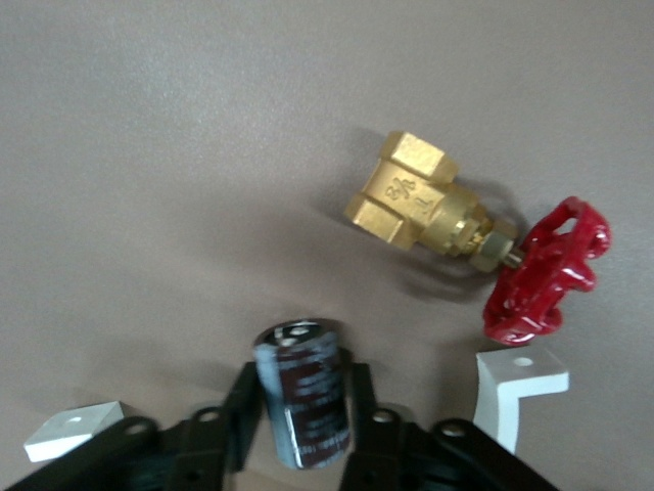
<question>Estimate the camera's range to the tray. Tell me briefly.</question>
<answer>I can't find the tray in this picture.</answer>
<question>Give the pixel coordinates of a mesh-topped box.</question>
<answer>There isn't a mesh-topped box in this view.</answer>
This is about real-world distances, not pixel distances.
<question>how far between the spot at column 111, row 87 and the spot at column 191, row 106
Use a full sentence.</question>
<answer>The actual distance between the spot at column 111, row 87 and the spot at column 191, row 106 is close to 3.0 cm.</answer>
<question>In this photo, does the dark cylindrical electrolytic capacitor lie less than 20 cm from the point the shot was taken from?</question>
<answer>Yes.</answer>
<question>Distance from camera to the brass red-handled valve near column 479, row 252: does it exceed 6.4 cm?</question>
<answer>Yes.</answer>
